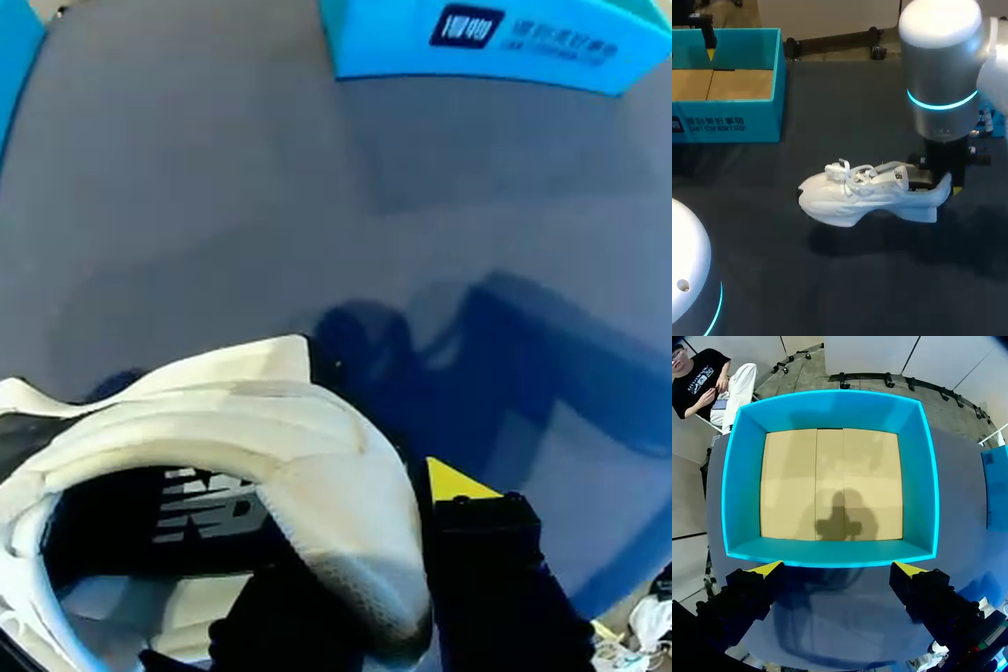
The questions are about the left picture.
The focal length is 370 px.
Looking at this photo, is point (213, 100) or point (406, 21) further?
point (213, 100)

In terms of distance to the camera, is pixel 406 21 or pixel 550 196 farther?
pixel 550 196

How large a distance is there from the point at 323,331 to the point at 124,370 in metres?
0.165

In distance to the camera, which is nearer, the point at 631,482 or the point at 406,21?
the point at 406,21

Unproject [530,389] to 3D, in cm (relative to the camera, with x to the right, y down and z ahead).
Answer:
(16.1, 4.6, 27.3)

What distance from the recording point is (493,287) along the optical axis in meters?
0.276

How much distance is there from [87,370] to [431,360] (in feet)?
0.929

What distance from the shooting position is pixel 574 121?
28.9cm

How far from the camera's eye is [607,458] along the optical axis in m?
0.274

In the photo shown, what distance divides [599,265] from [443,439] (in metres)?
0.226

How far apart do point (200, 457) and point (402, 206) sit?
0.807ft

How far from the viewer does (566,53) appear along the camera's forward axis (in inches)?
9.02

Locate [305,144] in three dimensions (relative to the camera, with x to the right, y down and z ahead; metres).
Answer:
(-0.031, -0.156, 0.274)

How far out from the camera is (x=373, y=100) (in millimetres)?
278

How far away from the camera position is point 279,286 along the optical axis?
0.269 m

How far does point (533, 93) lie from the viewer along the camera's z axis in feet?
0.943

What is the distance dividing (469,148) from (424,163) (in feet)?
0.162

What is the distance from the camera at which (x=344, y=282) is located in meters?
0.271

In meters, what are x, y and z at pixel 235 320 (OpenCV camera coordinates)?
(-0.075, -0.011, 0.266)

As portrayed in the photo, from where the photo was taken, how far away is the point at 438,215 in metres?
0.276

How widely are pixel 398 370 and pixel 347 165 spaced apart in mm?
168
